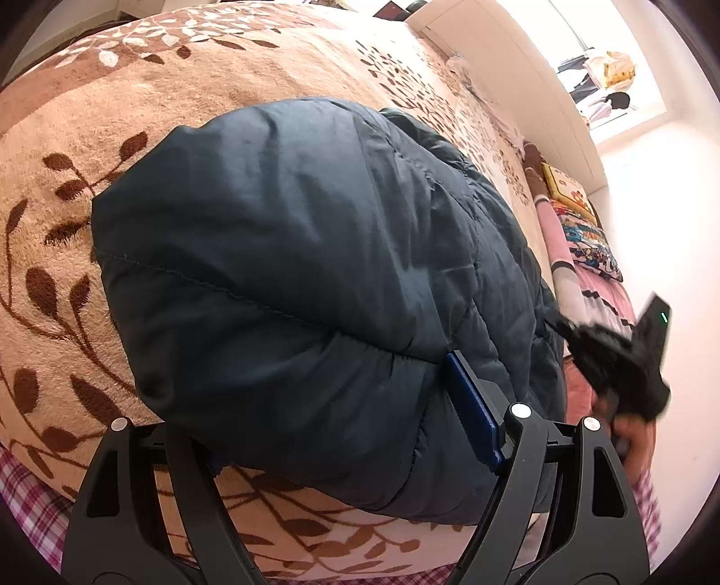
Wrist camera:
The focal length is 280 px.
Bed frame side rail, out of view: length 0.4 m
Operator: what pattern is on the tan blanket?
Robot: It has brown leafy branches, with some pale leaves near the top.
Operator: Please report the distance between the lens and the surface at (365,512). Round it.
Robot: 6in, roughly.
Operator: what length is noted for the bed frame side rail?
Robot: The side rail's noted length is 0.4 m.
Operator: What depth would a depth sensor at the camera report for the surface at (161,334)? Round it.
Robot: Estimated at 2in.
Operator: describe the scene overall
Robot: A dark blue-grey padded garment or cover is bunched up on a bed with a patterned blanket, with the black gripper's fingers in front of it. Another black gripper is held by a hand on the right. Cushions and a bright window opening are in the background.
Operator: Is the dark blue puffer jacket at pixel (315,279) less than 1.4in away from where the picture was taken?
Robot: no
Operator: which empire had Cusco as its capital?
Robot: Cusco was the capital of the Inca Empire.
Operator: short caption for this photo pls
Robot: Handheld grippers working with padded fabric
